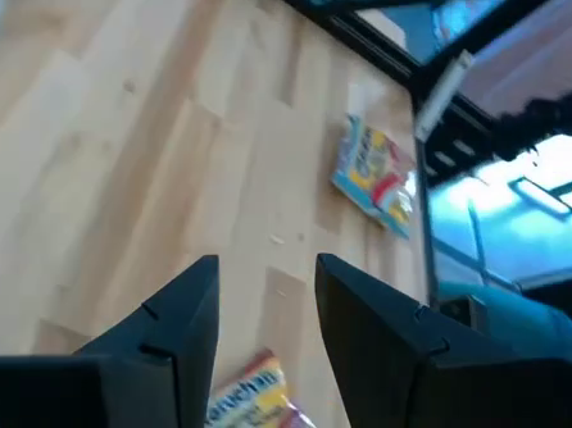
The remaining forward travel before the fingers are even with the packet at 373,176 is 15.1 inches.
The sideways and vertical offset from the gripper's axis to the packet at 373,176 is 6.4 inches to the right and 3.4 inches down.
